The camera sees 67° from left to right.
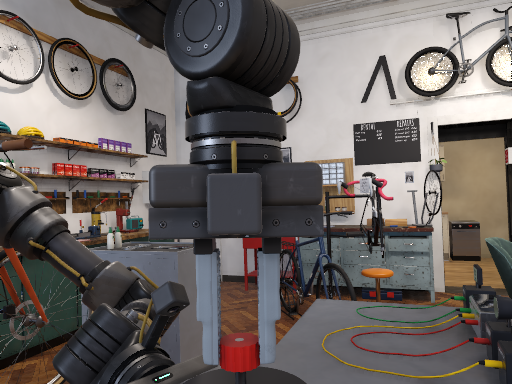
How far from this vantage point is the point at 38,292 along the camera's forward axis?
10.509 ft

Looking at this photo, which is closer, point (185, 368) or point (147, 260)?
point (185, 368)

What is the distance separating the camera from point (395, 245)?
452.8cm

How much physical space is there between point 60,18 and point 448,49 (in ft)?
14.927

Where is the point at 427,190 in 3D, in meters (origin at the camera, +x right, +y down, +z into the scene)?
(2.208, -0.019, 4.984)

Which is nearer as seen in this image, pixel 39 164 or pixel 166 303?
pixel 166 303

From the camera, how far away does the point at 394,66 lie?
514.5 cm

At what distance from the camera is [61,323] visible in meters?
3.401

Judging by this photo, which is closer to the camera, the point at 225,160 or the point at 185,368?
the point at 225,160

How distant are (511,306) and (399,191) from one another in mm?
4510

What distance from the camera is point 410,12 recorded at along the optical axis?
5.068 meters

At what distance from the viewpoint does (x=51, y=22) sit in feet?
13.706

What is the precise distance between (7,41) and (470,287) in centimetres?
430.3

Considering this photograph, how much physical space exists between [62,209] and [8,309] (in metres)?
2.905

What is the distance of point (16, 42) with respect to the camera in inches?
149.10

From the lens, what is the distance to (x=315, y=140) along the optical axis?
18.112ft

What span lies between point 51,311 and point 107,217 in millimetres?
1688

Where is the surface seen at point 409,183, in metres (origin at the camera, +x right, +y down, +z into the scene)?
(2.008, -0.111, 5.063)

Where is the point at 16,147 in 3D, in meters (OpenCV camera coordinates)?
(-0.782, -0.145, 1.264)

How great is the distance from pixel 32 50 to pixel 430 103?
183.17 inches

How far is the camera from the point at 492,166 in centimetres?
741.3

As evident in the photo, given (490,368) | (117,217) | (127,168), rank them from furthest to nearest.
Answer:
(127,168)
(117,217)
(490,368)

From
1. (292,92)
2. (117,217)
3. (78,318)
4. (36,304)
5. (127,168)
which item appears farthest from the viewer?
(292,92)
